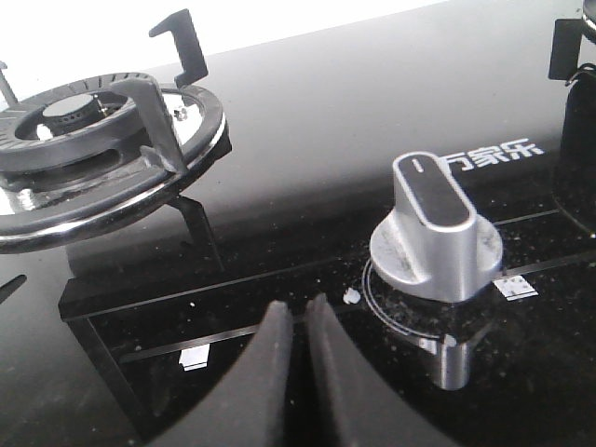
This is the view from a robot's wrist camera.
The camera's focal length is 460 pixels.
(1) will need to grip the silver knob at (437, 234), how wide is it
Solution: Approx. 1.5 in.
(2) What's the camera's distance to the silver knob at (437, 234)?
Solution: Approx. 5.2 in.
